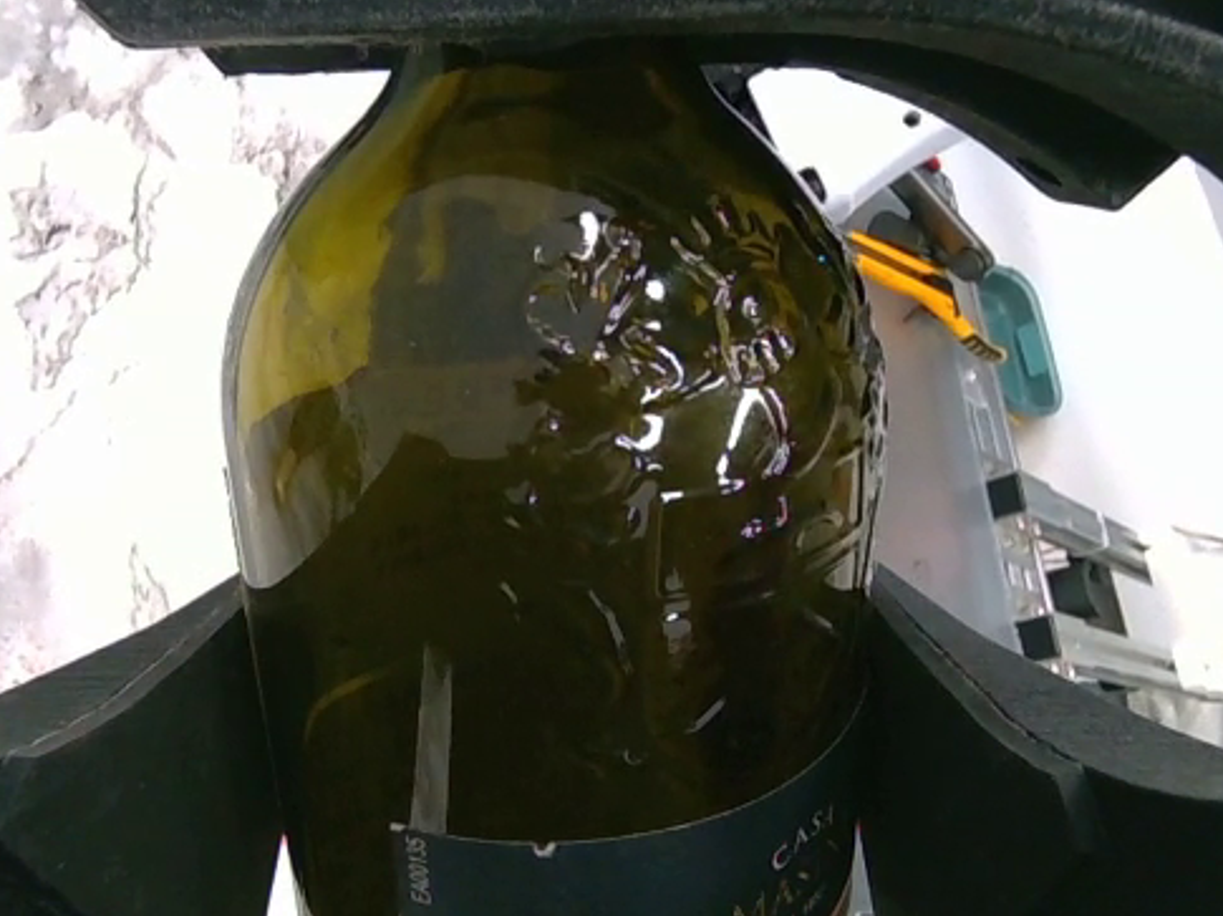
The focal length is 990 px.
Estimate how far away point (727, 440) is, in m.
0.092
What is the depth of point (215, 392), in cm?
32.2
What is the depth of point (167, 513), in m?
0.297
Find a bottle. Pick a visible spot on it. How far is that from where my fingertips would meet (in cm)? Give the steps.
Where the fingertips would meet: at (573, 574), depth: about 14.9 cm
Bottle: at (556, 384), depth: about 8.9 cm
Forward = object depth - fingertip depth = 8.9 - 14.9 = -6.0 cm
Right of the fingertips: about 0.1 cm
Down from the fingertips: about -2.5 cm
Total distance = sqrt(forward^2 + right^2 + down^2) = sqrt((-6.0)^2 + 0.1^2 + (-2.5)^2) = 6.5 cm
